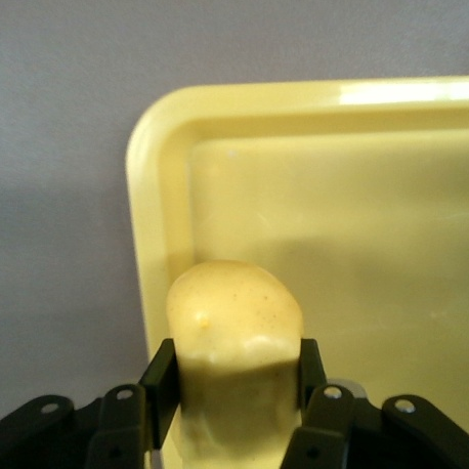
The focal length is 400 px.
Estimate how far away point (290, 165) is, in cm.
21.2
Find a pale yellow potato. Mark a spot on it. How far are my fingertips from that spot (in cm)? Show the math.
Where the fingertips would meet: at (240, 377), depth ~ 16.4 cm
Pale yellow potato: at (233, 351), depth ~ 13.8 cm
Forward = object depth - fingertip depth = 13.8 - 16.4 = -2.6 cm
Right of the fingertips ~ -0.1 cm
Down from the fingertips ~ -1.9 cm
Straight-line distance = sqrt(forward**2 + right**2 + down**2) = sqrt((-2.6)**2 + (-0.1)**2 + (-1.9)**2) = 3.2 cm
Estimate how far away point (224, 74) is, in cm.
20.3
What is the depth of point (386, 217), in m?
0.221
